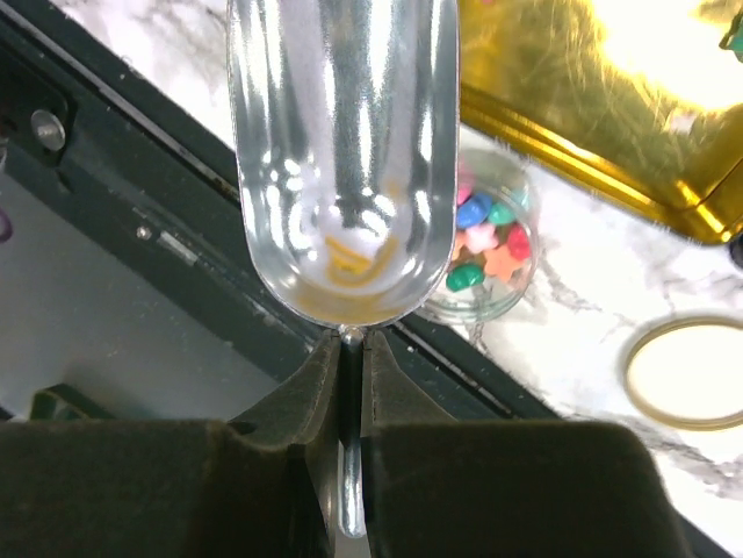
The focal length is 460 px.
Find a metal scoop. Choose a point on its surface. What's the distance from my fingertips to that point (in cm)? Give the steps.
Where the fingertips would meet: pixel (355, 342), depth: about 14.9 cm
Metal scoop: pixel (343, 140), depth: about 11.9 cm
Forward = object depth - fingertip depth = 11.9 - 14.9 = -3.0 cm
Right of the fingertips: about -0.2 cm
Down from the fingertips: about -5.6 cm
Total distance = sqrt(forward^2 + right^2 + down^2) = sqrt((-3.0)^2 + (-0.2)^2 + (-5.6)^2) = 6.4 cm
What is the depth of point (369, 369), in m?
0.10
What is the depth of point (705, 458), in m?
0.32
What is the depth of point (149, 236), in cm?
37.7
